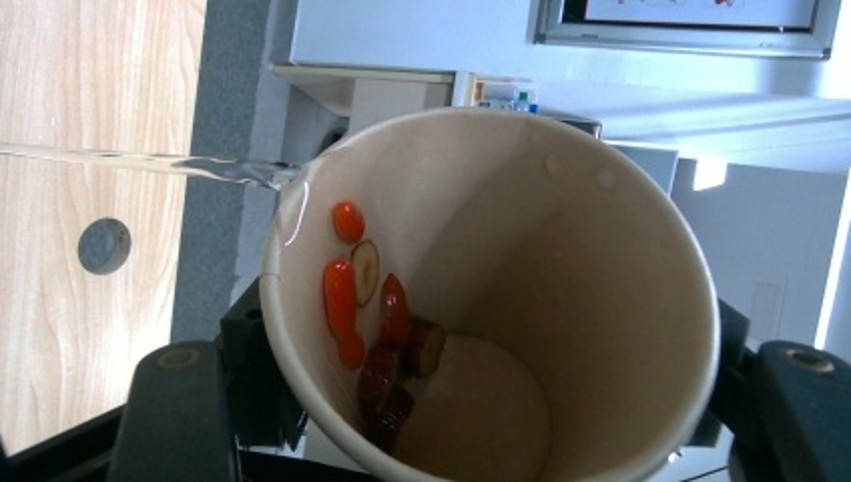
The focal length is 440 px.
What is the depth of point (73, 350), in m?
0.361
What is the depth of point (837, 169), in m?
1.811
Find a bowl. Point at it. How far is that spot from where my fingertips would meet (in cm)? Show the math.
Where the fingertips would meet: at (458, 266), depth ≈ 11.2 cm
Bowl: at (538, 248), depth ≈ 11.6 cm
Forward = object depth - fingertip depth = 11.6 - 11.2 = 0.4 cm
Right of the fingertips ≈ 2.2 cm
Down from the fingertips ≈ -0.5 cm
Distance = √(forward² + right² + down²) = √(0.4² + 2.2² + (-0.5)²) = 2.3 cm
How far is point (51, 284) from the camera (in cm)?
33.5
